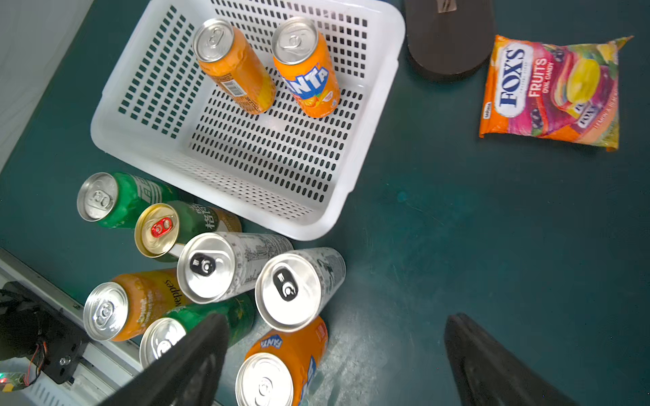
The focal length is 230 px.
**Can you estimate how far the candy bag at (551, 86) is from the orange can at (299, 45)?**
0.318m

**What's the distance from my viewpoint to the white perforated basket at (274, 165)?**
0.362m

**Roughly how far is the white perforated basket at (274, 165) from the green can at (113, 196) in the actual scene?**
0.196m

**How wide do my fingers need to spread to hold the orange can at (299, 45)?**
0.061m

